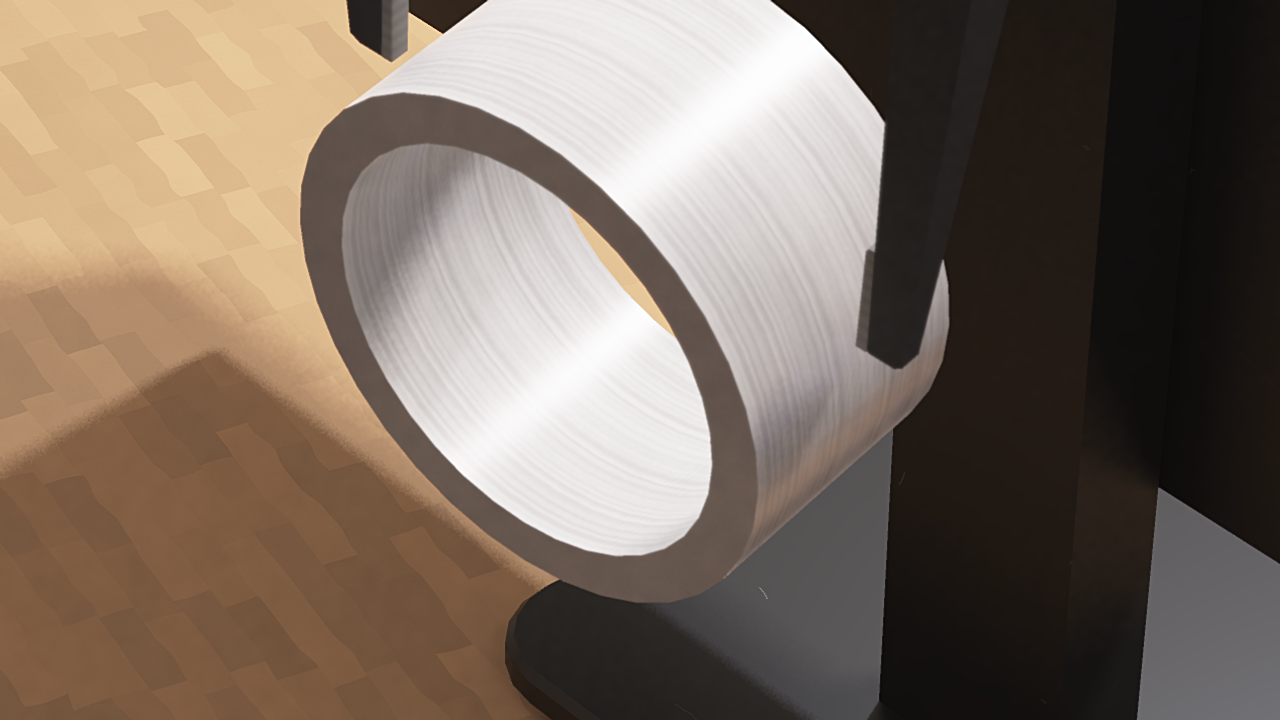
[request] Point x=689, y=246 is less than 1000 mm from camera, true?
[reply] yes
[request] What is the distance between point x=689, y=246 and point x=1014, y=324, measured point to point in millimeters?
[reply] approx. 285 mm
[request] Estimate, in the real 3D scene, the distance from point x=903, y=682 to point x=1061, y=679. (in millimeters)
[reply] approx. 56 mm
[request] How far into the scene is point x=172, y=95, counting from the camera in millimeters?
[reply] approx. 1305 mm
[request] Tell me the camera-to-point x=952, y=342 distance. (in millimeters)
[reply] approx. 1005 mm
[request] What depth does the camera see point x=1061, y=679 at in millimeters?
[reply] approx. 1019 mm
